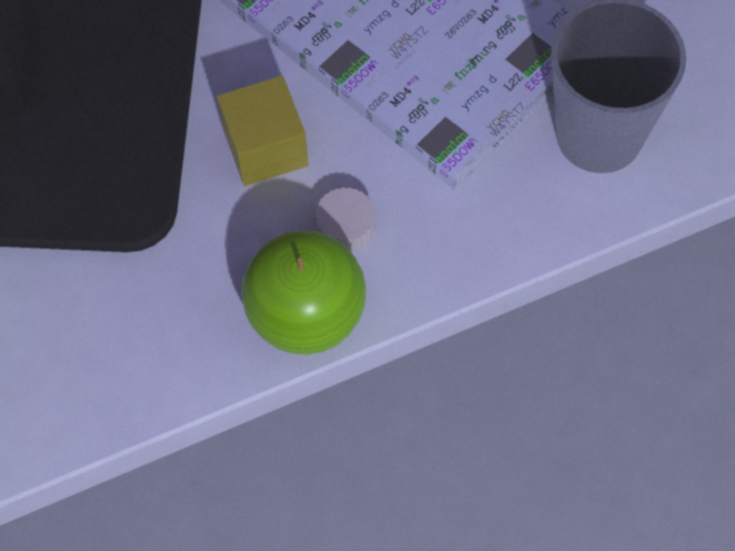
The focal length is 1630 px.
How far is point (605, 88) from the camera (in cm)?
91.8
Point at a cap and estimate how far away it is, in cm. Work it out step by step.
Position in the image: (346, 218)
Opposite edges: (321, 200), (373, 232)
Apparent span = sqrt((373 - 321)^2 + (232 - 200)^2) = 61 px
Physical span: about 3.4 cm
Distance from the camera = focal length * physical span / apparent span = 1630 * 3.4 / 61 = 90.9 cm
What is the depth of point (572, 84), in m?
0.90
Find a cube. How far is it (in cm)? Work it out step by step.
Position in the image: (263, 130)
Opposite edges: (249, 85), (278, 174)
Apparent span = sqrt((278 - 249)^2 + (174 - 85)^2) = 94 px
Physical span: about 5.2 cm
Distance from the camera = focal length * physical span / apparent span = 1630 * 5.2 / 94 = 90.2 cm
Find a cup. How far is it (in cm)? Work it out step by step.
Position in the image: (616, 74)
Opposite edges: (553, 86), (677, 86)
Apparent span = 677 - 553 = 124 px
Physical span: about 6.3 cm
Distance from the camera = focal length * physical span / apparent span = 1630 * 6.3 / 124 = 82.8 cm
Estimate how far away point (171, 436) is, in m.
0.85
